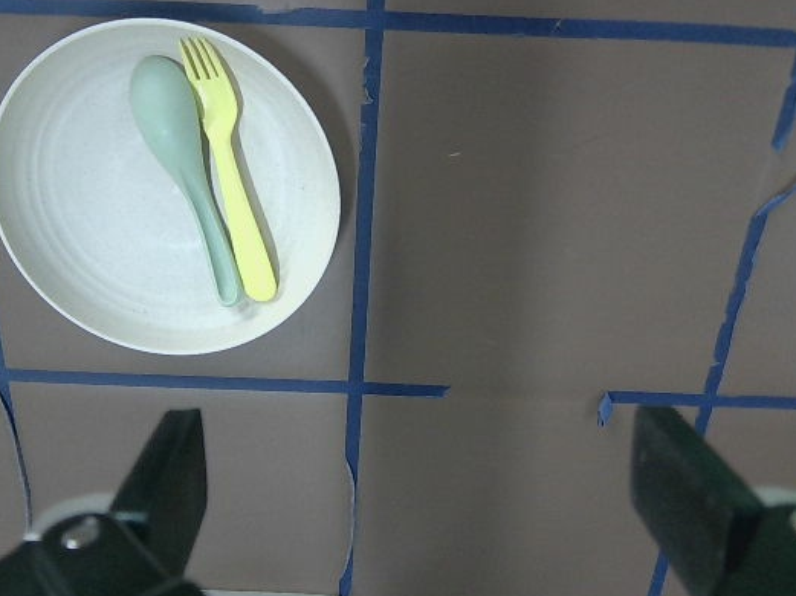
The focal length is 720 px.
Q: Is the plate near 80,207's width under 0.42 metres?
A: yep
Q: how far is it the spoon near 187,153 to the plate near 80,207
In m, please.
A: 0.081 metres
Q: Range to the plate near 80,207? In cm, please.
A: 42.9 centimetres
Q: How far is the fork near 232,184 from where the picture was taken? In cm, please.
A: 41.4 centimetres
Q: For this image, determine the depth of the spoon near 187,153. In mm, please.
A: 401 millimetres
